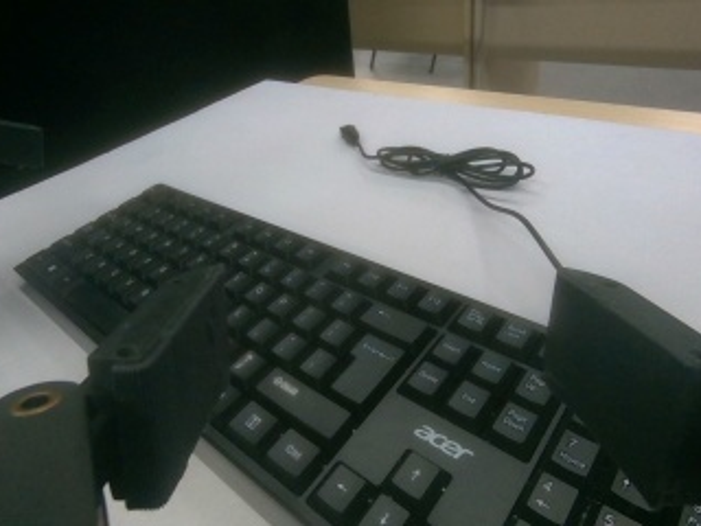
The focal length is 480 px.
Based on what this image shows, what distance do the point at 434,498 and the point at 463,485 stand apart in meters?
0.011

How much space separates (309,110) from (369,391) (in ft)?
1.371

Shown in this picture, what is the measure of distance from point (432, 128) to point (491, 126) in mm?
54

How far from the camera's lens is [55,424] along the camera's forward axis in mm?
59

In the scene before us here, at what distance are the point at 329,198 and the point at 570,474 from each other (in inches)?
10.46

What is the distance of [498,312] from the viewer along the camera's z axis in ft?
0.742

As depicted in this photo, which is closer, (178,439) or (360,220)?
(178,439)

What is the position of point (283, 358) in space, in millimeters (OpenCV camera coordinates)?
(-31, 44, 222)

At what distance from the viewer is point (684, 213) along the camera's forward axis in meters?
0.298

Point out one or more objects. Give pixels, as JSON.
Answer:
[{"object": "coiled cable", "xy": [454, 165]}]

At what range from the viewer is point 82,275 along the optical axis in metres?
0.314

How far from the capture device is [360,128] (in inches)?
19.02

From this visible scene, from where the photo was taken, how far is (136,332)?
0.074 m

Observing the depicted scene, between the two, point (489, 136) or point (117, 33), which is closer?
point (489, 136)

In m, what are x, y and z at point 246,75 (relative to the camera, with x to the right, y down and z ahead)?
(-0.170, -0.307, 0.776)

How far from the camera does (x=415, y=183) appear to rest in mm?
378

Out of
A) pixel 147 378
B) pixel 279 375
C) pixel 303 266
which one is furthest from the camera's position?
pixel 303 266

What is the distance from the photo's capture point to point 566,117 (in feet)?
1.424
